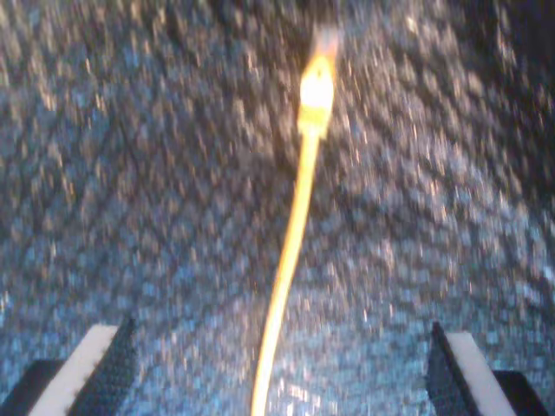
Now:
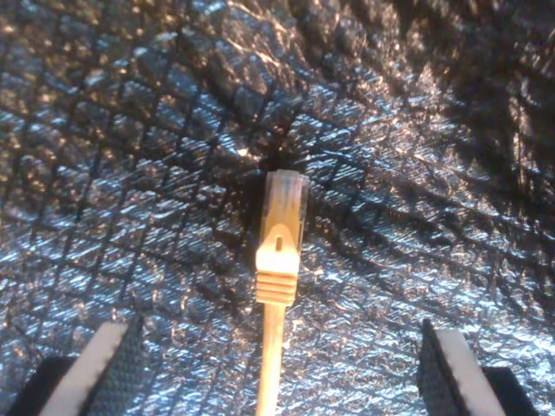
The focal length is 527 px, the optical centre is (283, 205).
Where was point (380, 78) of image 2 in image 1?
out of view
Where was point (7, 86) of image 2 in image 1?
out of view
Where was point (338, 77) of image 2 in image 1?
out of view
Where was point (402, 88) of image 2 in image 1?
out of view
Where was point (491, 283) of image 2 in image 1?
[479, 156]
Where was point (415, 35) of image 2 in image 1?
out of view
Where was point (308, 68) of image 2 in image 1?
out of view
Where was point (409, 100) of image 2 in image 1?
out of view
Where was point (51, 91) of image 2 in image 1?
out of view
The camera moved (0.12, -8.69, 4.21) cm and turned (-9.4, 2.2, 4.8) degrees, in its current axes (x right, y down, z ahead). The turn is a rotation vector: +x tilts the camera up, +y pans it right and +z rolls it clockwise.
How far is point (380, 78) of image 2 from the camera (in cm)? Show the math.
In image 1: out of view, so can't triangulate
Depth ~ 14.2 cm
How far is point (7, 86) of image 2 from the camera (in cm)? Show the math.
In image 1: out of view, so can't triangulate
Depth ~ 12.5 cm
